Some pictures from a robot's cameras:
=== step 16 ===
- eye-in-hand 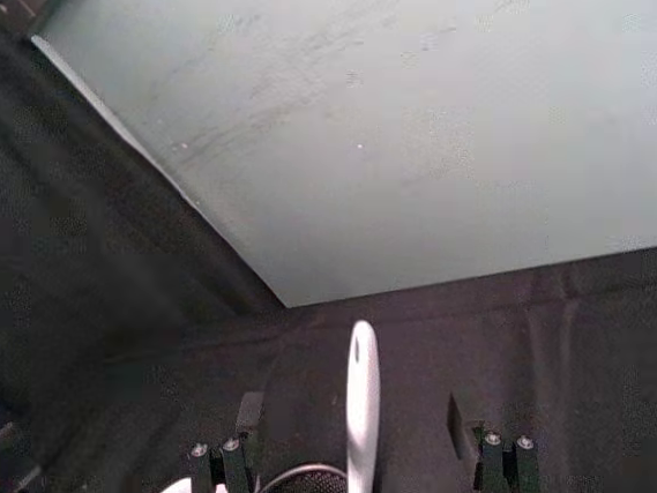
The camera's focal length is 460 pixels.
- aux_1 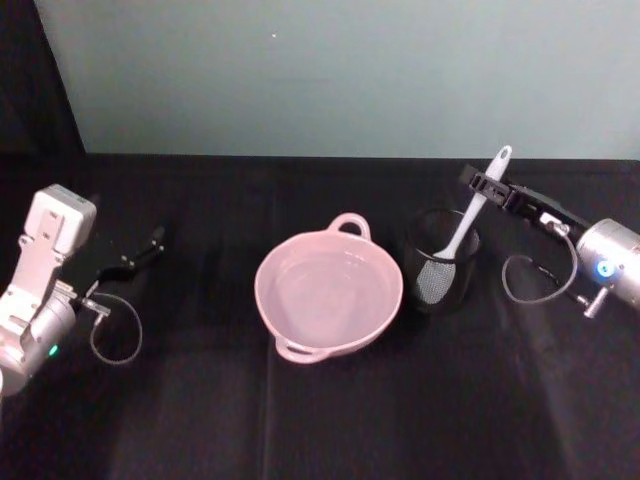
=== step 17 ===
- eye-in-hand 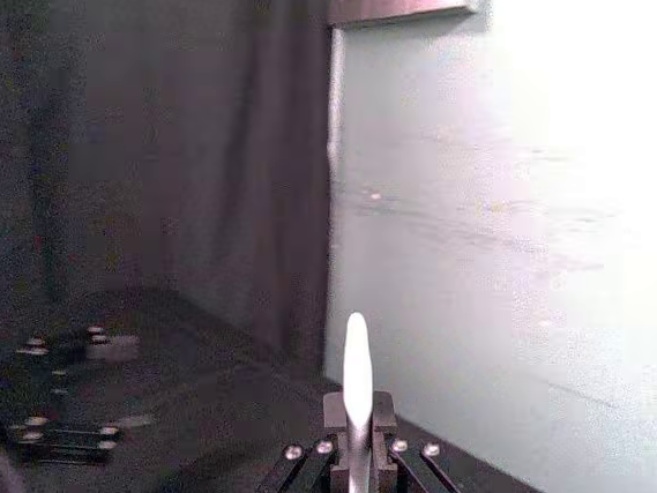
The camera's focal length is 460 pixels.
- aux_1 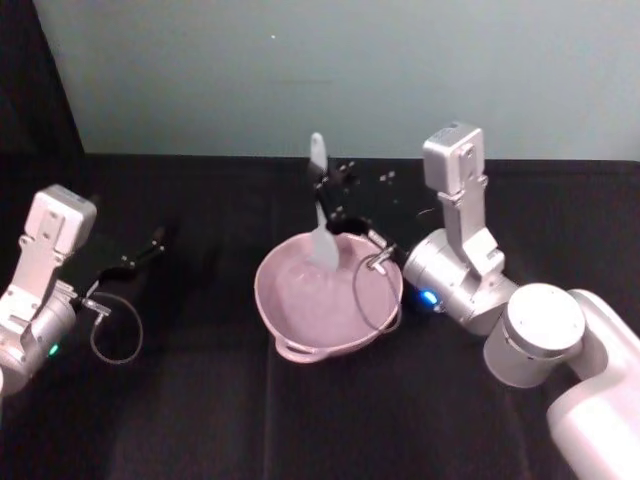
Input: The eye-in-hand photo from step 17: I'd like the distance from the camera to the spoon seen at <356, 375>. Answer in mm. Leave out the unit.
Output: 154
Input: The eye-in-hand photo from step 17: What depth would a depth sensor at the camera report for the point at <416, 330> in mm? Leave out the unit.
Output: 820
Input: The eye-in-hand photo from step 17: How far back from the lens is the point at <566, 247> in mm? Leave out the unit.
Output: 635
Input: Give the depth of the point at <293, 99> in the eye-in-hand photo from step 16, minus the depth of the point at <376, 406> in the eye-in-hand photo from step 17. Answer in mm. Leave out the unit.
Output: 552
